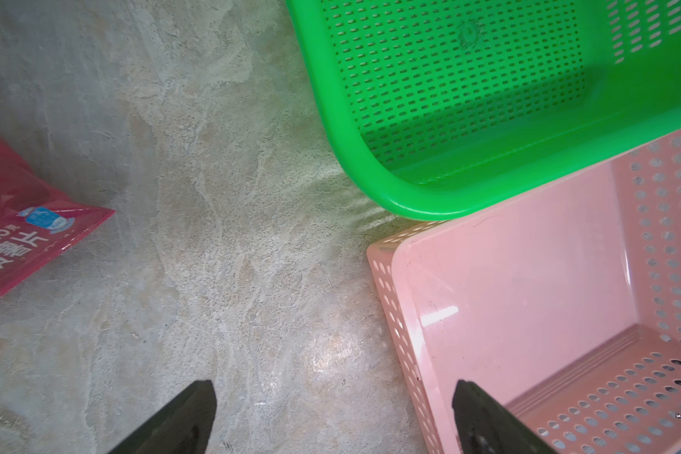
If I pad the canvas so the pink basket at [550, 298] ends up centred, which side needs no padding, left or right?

left

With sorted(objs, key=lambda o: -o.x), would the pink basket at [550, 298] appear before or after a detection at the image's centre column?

before

